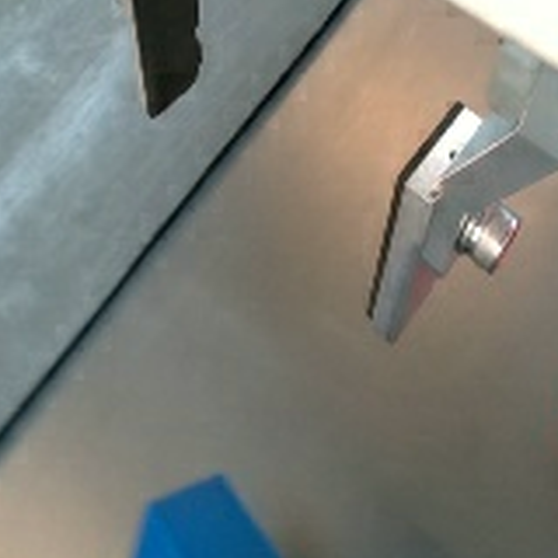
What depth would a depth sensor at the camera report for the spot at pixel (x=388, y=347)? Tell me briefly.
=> That's 25.6 centimeters.
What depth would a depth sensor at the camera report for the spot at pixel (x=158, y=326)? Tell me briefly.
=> That's 30.2 centimeters.
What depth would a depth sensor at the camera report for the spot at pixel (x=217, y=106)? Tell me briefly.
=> That's 33.3 centimeters.
